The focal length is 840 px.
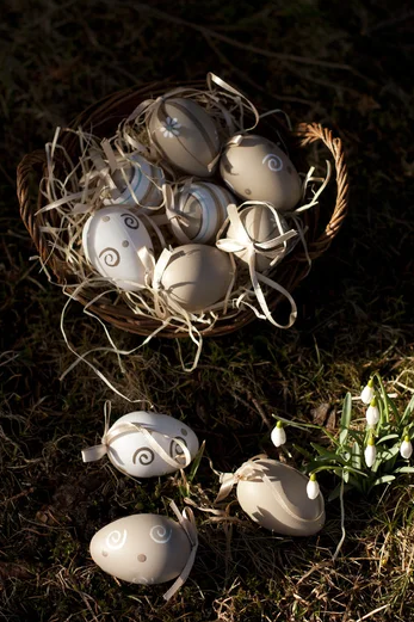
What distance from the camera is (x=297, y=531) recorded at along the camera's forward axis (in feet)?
6.87

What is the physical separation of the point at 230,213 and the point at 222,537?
0.85 metres

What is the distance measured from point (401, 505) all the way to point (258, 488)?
42cm

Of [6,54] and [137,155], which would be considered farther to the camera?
[6,54]

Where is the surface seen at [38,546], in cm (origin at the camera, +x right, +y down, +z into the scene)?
(-44, 62, 220)

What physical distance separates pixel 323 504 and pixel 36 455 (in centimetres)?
81

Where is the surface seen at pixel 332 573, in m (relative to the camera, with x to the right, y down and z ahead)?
(0.32, 0.67, 2.14)

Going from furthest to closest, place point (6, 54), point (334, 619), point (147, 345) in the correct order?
point (6, 54) → point (147, 345) → point (334, 619)

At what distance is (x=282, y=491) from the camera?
2054 mm

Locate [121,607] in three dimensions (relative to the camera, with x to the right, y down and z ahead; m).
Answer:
(-0.22, 0.75, 2.12)

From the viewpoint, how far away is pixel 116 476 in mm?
2279

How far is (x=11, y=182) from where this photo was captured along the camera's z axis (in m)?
2.74

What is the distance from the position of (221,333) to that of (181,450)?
0.34 m

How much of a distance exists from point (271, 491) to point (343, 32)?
178cm

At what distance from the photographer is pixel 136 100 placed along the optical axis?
2474mm

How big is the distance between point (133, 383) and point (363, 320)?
28.4 inches

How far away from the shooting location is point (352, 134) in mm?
2858

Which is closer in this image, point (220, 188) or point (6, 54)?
point (220, 188)

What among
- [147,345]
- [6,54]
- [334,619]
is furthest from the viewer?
[6,54]

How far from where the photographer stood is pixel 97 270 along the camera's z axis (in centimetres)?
226

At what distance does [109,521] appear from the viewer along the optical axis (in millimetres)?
2226

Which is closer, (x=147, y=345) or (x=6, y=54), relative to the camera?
(x=147, y=345)

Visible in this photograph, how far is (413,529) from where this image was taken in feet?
7.16
